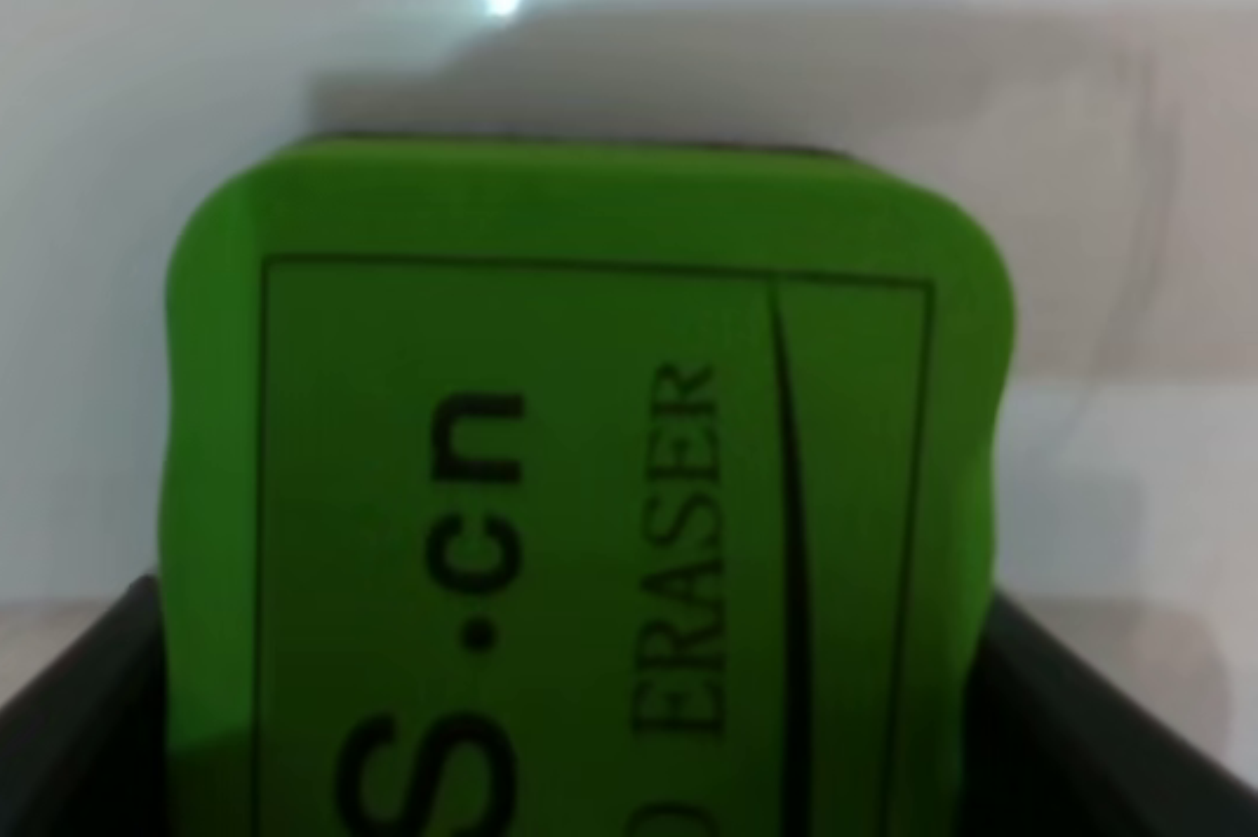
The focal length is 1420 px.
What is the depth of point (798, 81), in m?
0.109
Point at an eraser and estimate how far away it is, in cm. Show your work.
Position in the image: (577, 487)
Edges: (165, 487), (993, 487)
Size in pixels = 993 − 165 = 828 px
True size ≈ 5.1 cm
Distance = focal length × true size ÷ size in pixels = 1420 × 5.1 ÷ 828 = 8.7 cm
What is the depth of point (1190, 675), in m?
0.122
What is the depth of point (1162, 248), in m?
0.113
